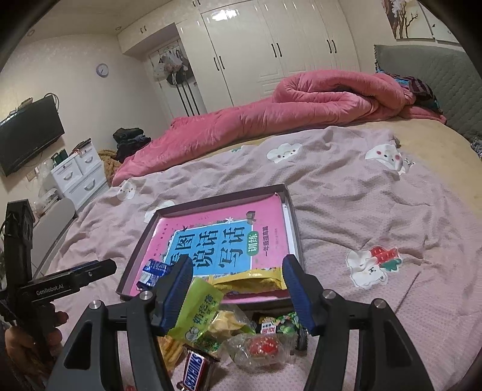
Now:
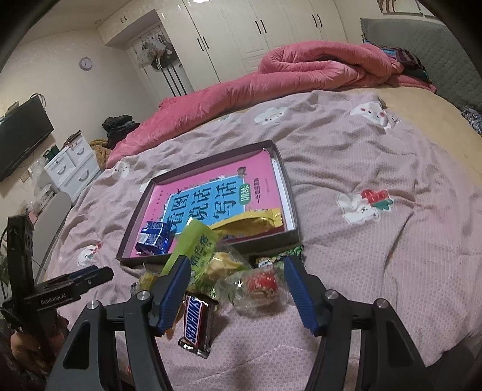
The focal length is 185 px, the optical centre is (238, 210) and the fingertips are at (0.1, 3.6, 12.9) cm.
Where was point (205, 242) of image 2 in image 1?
[210, 301]
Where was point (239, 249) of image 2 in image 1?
[243, 308]
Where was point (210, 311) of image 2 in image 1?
[211, 367]
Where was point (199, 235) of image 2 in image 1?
[204, 295]
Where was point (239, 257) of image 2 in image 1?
[244, 317]
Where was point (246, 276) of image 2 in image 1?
[249, 339]
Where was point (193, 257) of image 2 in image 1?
[197, 315]
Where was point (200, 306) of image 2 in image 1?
[201, 362]
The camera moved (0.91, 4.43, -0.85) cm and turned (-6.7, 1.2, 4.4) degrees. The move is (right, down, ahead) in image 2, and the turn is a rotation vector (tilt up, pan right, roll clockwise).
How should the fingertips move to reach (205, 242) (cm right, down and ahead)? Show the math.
Match in image 1: (210, 301)
Lens distortion: too large to triangulate
Estimated depth ≈ 20.2 cm
Right of the camera = (x - centre x) × depth / focal length = (205 - 238) × 20.2 / 185 = -3.6 cm
Down from the camera = (y - centre y) × depth / focal length = (242 - 210) × 20.2 / 185 = 3.5 cm
From the fingertips = (right, down, depth) - fingertips = (-3.6, 3.5, 20.2) - (0.1, 3.6, 12.9) = (-3.7, -0.1, 7.3) cm
Between the fingers? no
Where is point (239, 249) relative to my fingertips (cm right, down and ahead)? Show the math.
Match in image 1: (243, 308)
Lens distortion: too large to triangulate
Estimated depth ≈ 22.1 cm
Right of the camera = (x - centre x) × depth / focal length = (239 - 238) × 22.1 / 185 = 0.1 cm
Down from the camera = (y - centre y) × depth / focal length = (249 - 210) × 22.1 / 185 = 4.7 cm
From the fingertips = (right, down, depth) - fingertips = (0.1, 4.7, 22.1) - (0.1, 3.6, 12.9) = (0.0, 1.1, 9.2) cm
Between the fingers? no
